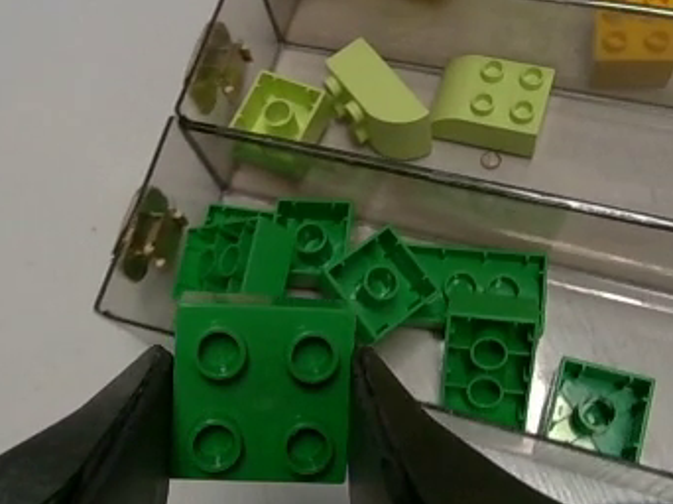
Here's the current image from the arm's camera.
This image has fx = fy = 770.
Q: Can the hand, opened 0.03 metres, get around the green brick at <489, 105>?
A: No
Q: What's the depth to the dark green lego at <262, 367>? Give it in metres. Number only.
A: 0.133
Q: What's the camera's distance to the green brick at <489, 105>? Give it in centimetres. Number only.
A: 31.4
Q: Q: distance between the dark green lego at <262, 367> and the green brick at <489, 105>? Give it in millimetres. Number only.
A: 218
